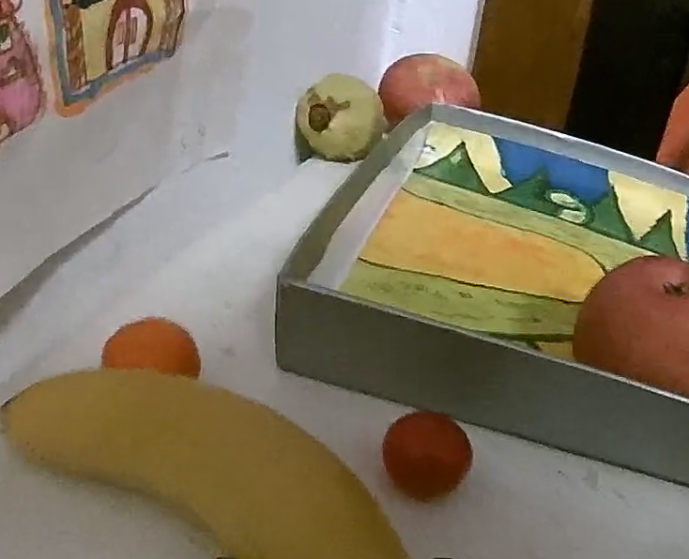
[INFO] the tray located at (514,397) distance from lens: 22 cm
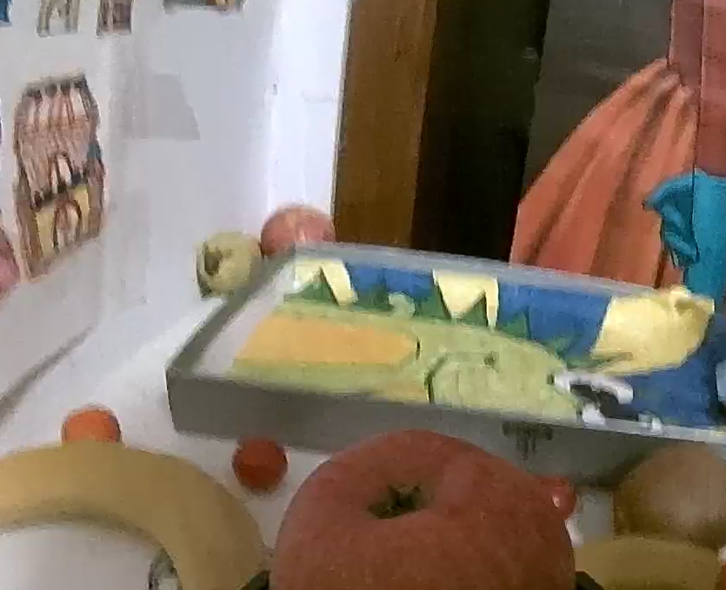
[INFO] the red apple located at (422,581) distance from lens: 10 cm
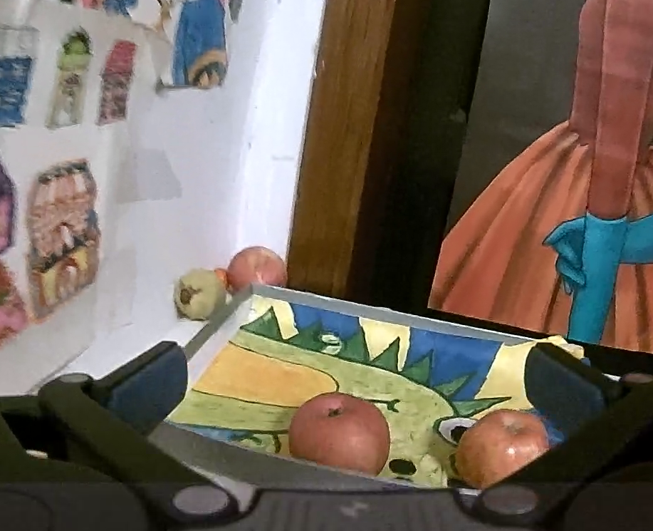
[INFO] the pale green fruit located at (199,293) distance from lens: 52 cm
